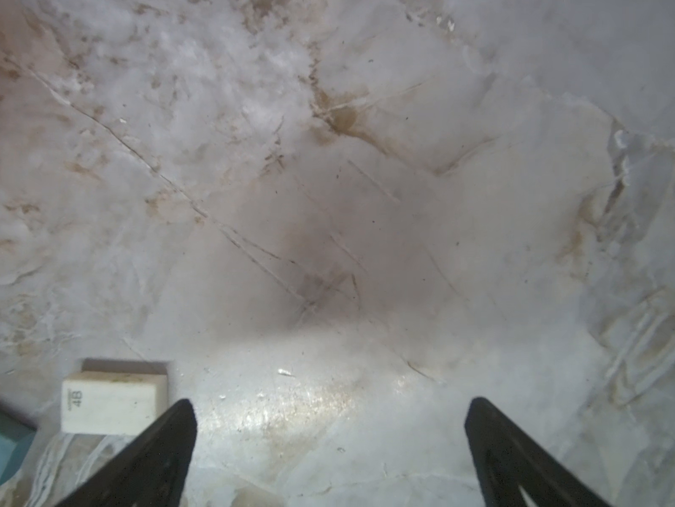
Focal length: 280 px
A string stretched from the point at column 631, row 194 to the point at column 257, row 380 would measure 19.8 cm.
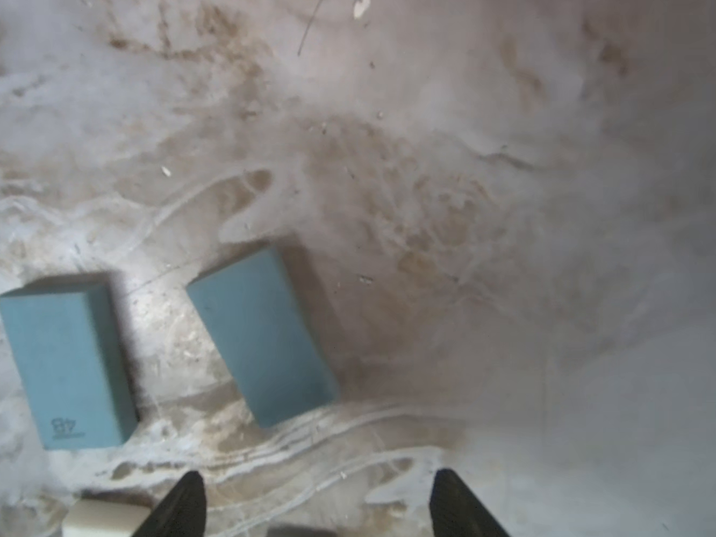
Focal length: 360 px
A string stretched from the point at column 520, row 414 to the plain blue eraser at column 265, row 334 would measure 8.3 cm.
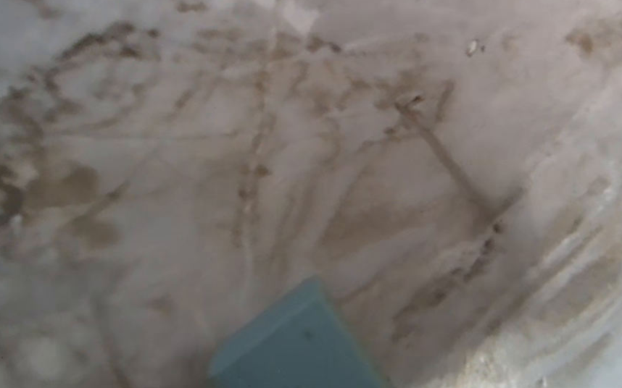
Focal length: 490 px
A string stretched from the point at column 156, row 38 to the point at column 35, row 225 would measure 3.8 cm.
